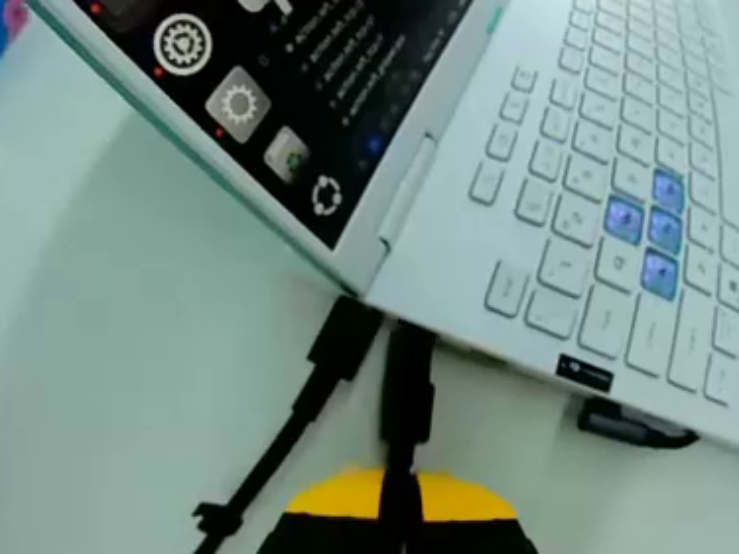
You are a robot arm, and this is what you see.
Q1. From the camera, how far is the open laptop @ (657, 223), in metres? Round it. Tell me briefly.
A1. The distance between the lens and the open laptop @ (657, 223) is 0.12 metres.

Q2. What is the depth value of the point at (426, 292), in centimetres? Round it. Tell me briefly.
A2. From the viewpoint of this photo, the point at (426, 292) is 12 centimetres away.

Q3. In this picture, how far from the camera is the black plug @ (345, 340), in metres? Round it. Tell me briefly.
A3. Along the camera's viewing axis, the black plug @ (345, 340) is 0.12 metres out.

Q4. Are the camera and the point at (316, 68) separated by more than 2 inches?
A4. Yes

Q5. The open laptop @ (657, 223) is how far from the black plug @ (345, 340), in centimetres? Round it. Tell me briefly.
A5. Taking depth into account, the black plug @ (345, 340) and the open laptop @ (657, 223) are 12 centimetres apart.

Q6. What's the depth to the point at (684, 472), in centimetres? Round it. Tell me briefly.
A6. From the viewpoint of this photo, the point at (684, 472) is 11 centimetres away.

